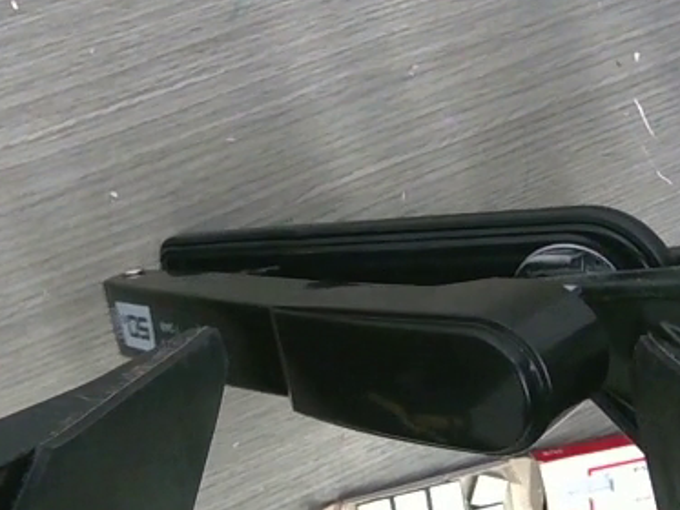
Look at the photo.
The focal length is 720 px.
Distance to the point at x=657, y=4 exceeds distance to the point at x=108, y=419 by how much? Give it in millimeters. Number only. 177
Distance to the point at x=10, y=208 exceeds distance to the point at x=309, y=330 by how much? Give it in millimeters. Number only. 108
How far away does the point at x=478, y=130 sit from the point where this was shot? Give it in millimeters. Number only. 273
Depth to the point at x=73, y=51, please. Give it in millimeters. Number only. 260
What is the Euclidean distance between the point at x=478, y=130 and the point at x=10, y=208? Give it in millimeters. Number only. 169
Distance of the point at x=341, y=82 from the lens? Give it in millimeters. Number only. 268
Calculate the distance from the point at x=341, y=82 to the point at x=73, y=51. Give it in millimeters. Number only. 92
